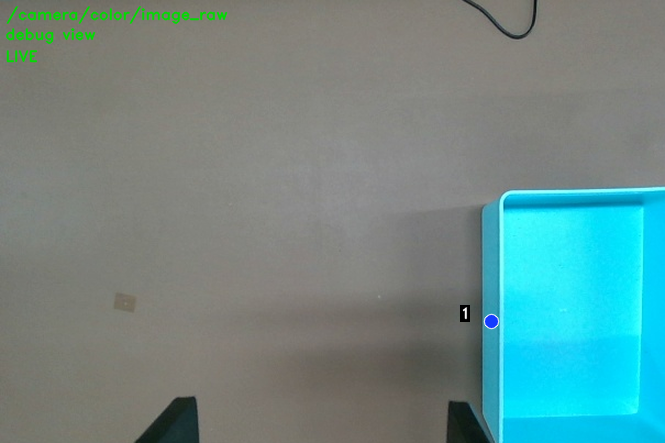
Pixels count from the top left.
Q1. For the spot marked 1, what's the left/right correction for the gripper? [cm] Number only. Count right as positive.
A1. 18.2

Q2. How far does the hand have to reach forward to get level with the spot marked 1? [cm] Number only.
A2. 34.9

